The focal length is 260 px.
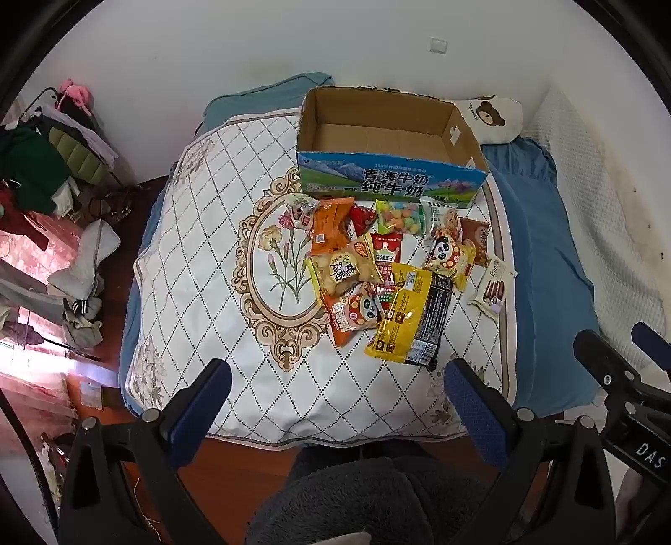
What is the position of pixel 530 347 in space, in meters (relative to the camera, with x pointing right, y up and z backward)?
(0.462, -0.152, -0.479)

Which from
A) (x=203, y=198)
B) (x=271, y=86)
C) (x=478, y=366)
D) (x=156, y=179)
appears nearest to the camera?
(x=478, y=366)

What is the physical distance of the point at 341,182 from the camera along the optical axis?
422 mm

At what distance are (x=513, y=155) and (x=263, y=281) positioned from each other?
1.317 metres

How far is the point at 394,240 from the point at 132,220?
2.019 meters

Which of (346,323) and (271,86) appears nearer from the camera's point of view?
(346,323)

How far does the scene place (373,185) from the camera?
1.394ft

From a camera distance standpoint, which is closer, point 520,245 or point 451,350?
point 451,350

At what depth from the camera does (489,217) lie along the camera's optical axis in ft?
1.492

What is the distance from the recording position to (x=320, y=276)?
424mm

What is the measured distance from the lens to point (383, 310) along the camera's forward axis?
413 millimetres

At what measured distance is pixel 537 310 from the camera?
722 mm

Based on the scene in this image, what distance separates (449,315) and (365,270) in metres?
0.165

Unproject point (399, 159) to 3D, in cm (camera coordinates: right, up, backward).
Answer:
(9.5, 19.4, -36.0)

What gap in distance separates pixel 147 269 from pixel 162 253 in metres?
0.066

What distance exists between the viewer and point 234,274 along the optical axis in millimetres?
421

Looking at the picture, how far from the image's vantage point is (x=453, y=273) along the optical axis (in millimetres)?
418

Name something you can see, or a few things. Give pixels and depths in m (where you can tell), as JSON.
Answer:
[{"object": "white biscuit pack", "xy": [491, 286], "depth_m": 0.417}, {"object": "yellow bag", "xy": [401, 315], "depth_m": 0.405}, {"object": "rack", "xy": [38, 98]}, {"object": "quilted cover", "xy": [201, 268], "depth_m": 0.421}, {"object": "dark fuzzy jacket", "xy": [369, 503]}, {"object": "empty cardboard milk box", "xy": [392, 184], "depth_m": 0.419}]
